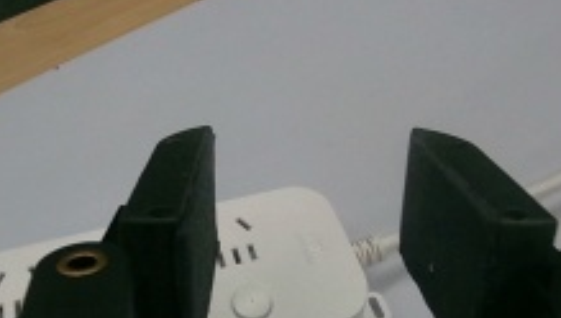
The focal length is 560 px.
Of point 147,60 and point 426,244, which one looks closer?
point 426,244

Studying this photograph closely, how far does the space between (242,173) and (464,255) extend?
217 mm

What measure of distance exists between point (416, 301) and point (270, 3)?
0.248 metres

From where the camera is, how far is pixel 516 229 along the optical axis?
7.6 centimetres

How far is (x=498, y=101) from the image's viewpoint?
0.337 meters

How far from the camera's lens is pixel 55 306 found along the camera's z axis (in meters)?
0.066

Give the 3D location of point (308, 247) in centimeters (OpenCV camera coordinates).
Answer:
(1.1, 3.6, 22.3)

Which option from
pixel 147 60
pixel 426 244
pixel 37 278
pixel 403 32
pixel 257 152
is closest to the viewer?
pixel 37 278

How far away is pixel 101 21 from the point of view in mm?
407

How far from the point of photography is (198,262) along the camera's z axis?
89 millimetres

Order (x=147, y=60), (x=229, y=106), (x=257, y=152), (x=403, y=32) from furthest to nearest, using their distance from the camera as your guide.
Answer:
(x=403, y=32), (x=147, y=60), (x=229, y=106), (x=257, y=152)

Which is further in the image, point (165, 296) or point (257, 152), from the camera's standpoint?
point (257, 152)

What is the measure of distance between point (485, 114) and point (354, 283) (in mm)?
166

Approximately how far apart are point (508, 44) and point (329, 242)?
22.8 centimetres

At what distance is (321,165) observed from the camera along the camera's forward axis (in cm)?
29.9

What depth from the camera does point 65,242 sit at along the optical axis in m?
0.223

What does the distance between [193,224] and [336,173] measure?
0.216m

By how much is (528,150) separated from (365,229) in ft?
0.364

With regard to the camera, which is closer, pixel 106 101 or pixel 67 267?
pixel 67 267

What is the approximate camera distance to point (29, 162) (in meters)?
0.297

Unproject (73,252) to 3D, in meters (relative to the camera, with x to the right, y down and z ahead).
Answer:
(-0.029, 0.013, 0.076)

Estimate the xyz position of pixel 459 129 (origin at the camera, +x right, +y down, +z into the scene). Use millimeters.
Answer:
(102, -16, 320)

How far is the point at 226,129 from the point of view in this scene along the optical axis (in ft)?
1.041
